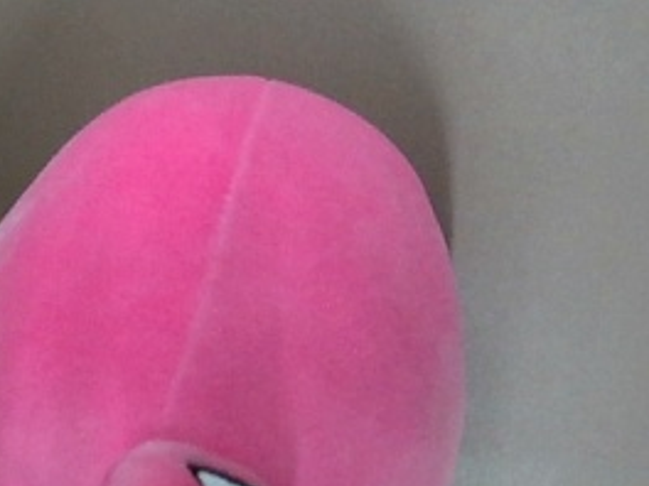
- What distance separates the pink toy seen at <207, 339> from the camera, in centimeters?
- 17.0 cm
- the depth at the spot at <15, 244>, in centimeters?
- 20.2 cm
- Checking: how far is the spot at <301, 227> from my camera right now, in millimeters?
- 190 mm
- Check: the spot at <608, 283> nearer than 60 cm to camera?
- yes
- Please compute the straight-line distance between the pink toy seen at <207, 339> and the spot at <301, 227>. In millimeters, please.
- 33 mm
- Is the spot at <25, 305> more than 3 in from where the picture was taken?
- yes
